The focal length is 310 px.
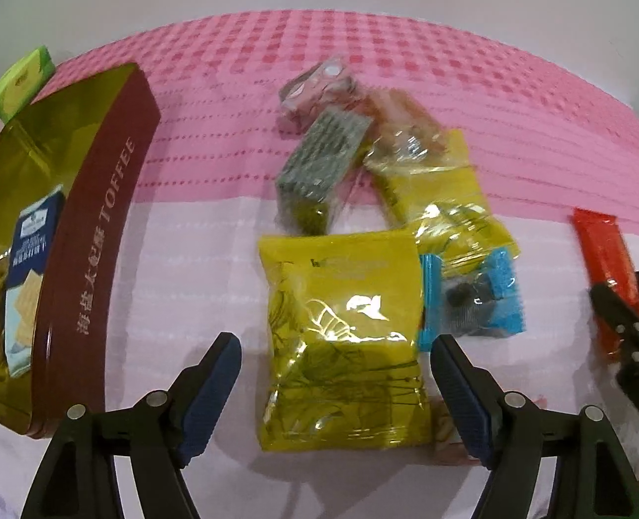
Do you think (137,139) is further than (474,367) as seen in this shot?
Yes

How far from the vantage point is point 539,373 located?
122 mm

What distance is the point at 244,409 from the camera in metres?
0.12

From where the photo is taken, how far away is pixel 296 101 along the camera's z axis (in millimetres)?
155

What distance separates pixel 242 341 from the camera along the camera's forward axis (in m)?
0.13

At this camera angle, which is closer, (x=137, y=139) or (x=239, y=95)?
(x=137, y=139)

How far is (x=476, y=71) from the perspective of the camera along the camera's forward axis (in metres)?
0.23

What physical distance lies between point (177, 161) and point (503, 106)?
26.4 centimetres

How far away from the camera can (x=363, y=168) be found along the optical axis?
0.534 feet

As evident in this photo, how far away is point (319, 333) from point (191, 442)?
61mm

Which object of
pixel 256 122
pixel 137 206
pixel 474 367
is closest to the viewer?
pixel 474 367

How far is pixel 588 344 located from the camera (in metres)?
0.13

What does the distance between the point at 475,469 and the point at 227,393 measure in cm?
11.8

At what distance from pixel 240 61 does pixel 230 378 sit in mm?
255

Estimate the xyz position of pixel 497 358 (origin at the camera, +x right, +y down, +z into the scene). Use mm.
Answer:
(87, 50, 126)

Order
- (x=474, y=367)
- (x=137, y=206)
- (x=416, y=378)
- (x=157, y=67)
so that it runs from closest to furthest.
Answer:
(x=474, y=367) < (x=416, y=378) < (x=137, y=206) < (x=157, y=67)

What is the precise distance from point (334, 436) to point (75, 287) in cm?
13.0

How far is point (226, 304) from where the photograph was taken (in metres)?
0.14

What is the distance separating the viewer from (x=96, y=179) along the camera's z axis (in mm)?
123

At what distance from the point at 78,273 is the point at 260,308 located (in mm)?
91

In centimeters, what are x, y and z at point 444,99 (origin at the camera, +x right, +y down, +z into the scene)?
(9.9, -12.8, 20.4)

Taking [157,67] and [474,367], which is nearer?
[474,367]

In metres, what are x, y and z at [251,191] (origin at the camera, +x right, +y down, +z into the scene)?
(-0.038, -0.037, 0.162)
